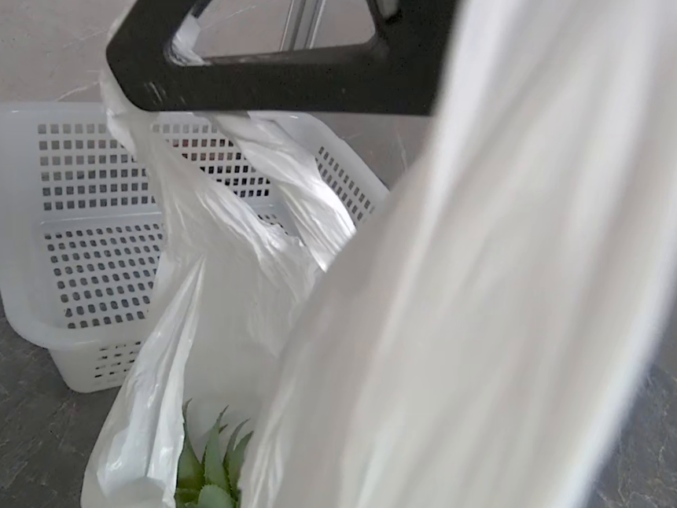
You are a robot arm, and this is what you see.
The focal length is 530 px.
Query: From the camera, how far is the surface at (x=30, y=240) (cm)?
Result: 46.0 cm
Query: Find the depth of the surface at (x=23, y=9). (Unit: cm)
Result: 45.3 cm
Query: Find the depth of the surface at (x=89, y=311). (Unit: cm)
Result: 43.1 cm
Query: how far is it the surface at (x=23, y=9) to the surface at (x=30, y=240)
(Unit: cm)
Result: 19.1 cm
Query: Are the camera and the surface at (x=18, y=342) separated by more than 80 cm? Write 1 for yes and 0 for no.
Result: 0
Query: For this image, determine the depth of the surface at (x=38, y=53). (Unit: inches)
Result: 19.1 in
